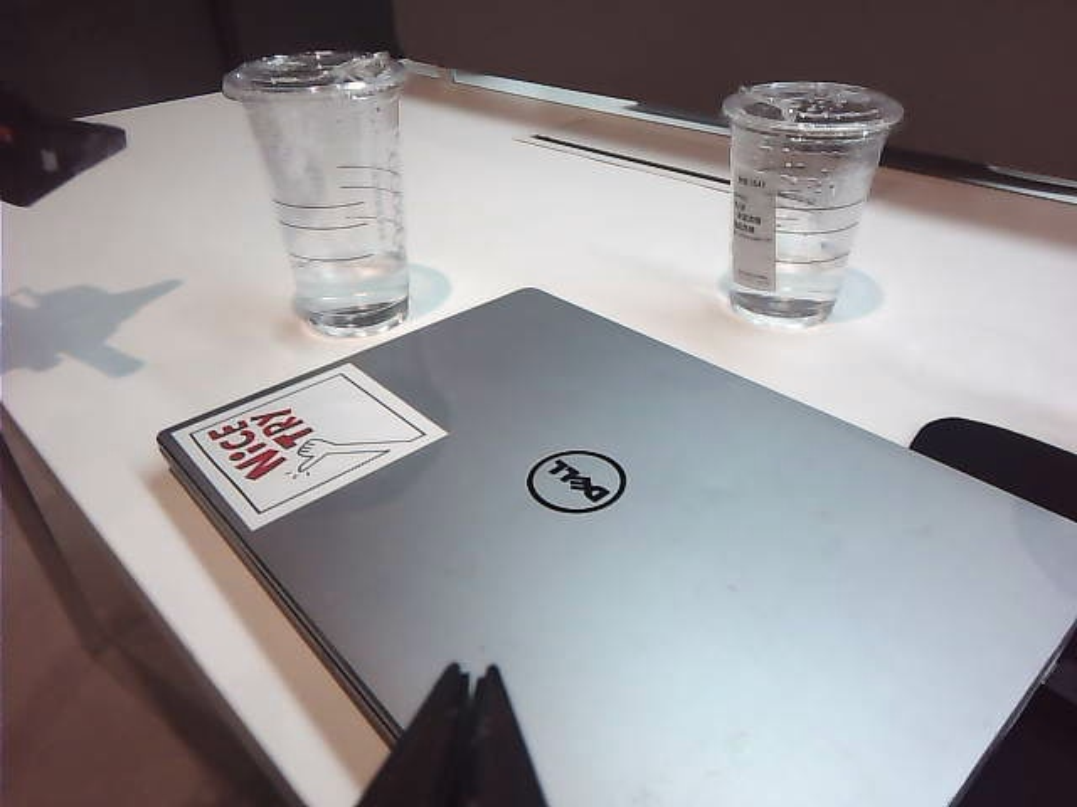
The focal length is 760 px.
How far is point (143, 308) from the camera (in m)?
0.50
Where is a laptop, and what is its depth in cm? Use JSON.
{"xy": [737, 601], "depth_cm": 25.1}
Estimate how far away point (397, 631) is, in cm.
24.6
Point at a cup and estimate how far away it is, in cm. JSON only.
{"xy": [810, 138], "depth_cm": 38.9}
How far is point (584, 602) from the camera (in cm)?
25.2
